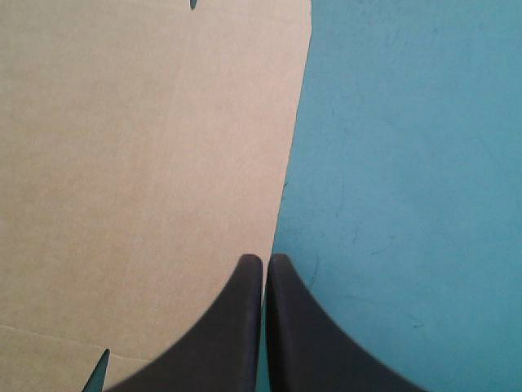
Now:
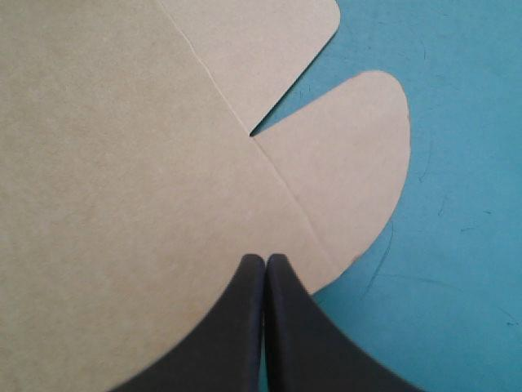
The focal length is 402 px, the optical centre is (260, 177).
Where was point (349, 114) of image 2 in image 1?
[277, 166]
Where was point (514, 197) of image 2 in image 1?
[411, 223]
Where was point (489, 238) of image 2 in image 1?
[394, 257]
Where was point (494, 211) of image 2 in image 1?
[396, 236]
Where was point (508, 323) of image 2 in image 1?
[414, 326]
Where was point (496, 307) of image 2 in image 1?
[403, 314]
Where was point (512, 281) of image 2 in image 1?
[414, 291]
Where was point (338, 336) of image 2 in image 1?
on the gripper
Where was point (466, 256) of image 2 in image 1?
[377, 274]
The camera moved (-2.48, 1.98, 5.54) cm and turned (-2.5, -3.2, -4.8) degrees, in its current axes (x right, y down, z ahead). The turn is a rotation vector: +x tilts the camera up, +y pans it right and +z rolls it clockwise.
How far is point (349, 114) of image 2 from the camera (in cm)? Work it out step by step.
Match in image 1: (277, 166)
Lens distortion: small
Without the rotation = (277, 166) rotated by (2.5, 3.2, 4.8) degrees = (301, 151)
Parallax in x = 301 − 349 = -48 px
Pixels from centre = 301 − 260 = 41 px
Depth = (focal length × move right − pixels from centre × move ahead) ÷ parallax = (402 × (-2.48) − 41 × 5.54) ÷ (-48) = (-996.96 − 227.14) ÷ (-48) = -1224.1 ÷ (-48) = 25.5 cm
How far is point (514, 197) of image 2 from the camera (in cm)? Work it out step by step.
Match in image 1: (411, 223)
Lens distortion: small
Without the rotation = (411, 223) rotated by (2.5, 3.2, 4.8) degrees = (433, 220)
Parallax in x = 433 − 514 = -81 px
Pixels from centre = 433 − 260 = 173 px
Depth = (focal length × move right − pixels from centre × move ahead) ÷ parallax = (402 × (-2.48) − 173 × 5.54) ÷ (-81) = (-996.96 − 958.42) ÷ (-81) = -1955.38 ÷ (-81) = 24.1 cm
